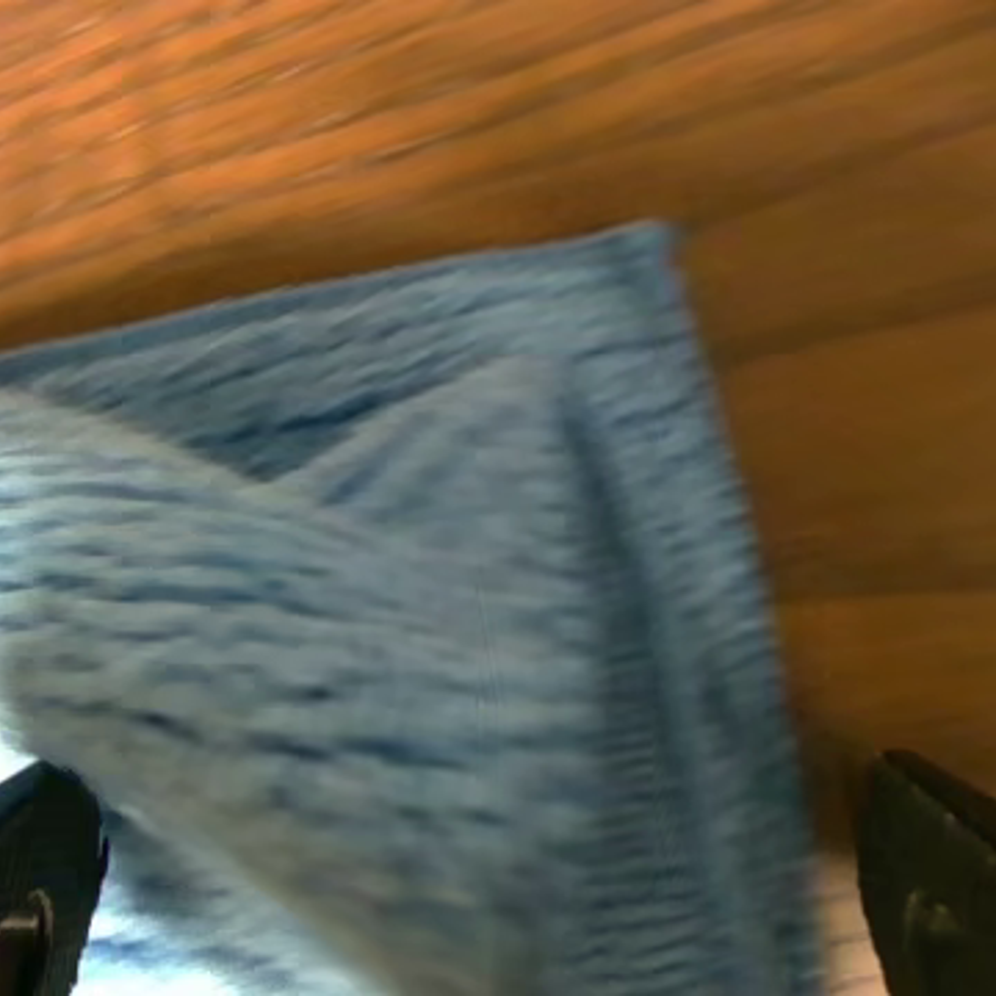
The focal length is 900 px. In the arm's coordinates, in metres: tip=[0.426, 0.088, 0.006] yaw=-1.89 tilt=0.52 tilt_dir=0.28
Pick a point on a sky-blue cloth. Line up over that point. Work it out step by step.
Sky-blue cloth: pixel (289, 551)
Going straight down, the gripper lands at: (485, 802)
Offset right in the image ≈ -0.025 m
Offset up in the image ≈ 0.028 m
Image right, in the arm's axes = (cos(yaw), sin(yaw)) = (cos(-1.89), sin(-1.89)) = (-0.314, -0.949)
Image up, in the arm's axes = (-sin(yaw), cos(yaw)) = (0.949, -0.314)
Move = offset right × image right + offset up × image up = -0.025 × (-0.314, -0.949) + 0.028 × (0.949, -0.314) = (0.034, 0.015) m
Target = tip + move = (0.426, 0.088) + (0.034, 0.015) = (0.460, 0.103) m
Length of the move = √(0.034² + 0.015²) = 0.037 m
Lined up before the move (within 0.02 m)? 0.037 ≥ 0.02, so no
